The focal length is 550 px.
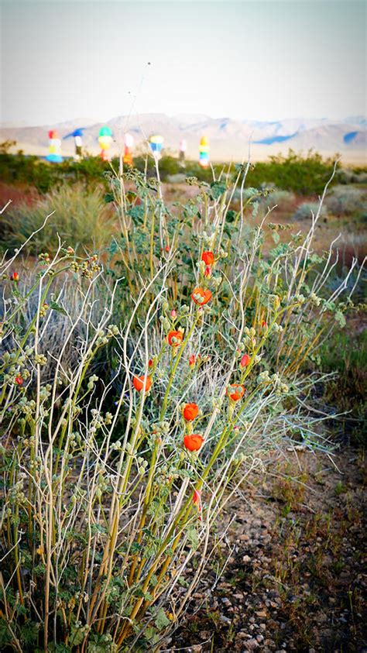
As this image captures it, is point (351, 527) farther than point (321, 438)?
No

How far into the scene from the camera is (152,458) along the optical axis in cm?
100

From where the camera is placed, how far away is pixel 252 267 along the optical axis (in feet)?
8.41

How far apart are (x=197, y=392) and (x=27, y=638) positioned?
3.68 ft

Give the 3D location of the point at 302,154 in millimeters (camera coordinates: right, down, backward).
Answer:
(3198, -4625, -14812)

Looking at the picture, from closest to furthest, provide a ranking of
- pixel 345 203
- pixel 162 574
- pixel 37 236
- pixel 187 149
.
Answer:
pixel 162 574 < pixel 37 236 < pixel 345 203 < pixel 187 149

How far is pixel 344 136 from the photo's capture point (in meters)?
18.8

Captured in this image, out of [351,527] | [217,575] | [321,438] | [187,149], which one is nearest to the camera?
[217,575]

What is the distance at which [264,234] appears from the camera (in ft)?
7.45

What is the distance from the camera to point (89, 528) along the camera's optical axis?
3.26 ft

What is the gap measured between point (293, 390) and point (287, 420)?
19 cm

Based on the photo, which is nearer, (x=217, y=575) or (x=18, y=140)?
(x=217, y=575)

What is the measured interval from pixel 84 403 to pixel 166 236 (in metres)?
0.81

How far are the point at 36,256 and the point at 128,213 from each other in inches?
151

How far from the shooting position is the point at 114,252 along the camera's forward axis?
2.38m

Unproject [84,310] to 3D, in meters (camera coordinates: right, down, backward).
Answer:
(-0.42, -0.07, -2.35)

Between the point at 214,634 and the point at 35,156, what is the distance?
10.8m

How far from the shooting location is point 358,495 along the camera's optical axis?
2.11 metres

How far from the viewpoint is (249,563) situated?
171 cm

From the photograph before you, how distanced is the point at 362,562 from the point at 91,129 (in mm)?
13383

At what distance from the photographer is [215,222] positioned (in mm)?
2109

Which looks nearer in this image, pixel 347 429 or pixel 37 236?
pixel 347 429

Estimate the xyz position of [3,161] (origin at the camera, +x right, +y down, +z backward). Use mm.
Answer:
(-3344, -3064, -10227)
